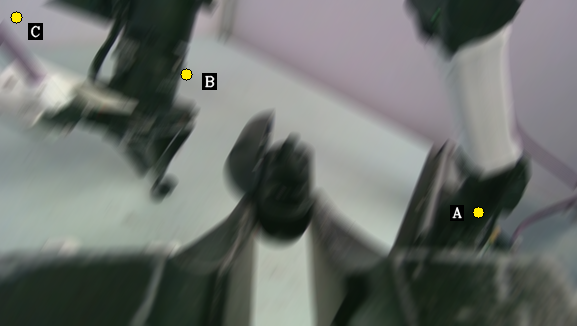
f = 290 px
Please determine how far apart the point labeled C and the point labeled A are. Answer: Somewhere around 82.1 cm.
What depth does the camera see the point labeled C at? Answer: Roughly 49.9 cm from the viewpoint.
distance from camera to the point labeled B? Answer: Roughly 63.0 cm from the viewpoint.
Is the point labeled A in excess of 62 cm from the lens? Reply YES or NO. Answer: NO
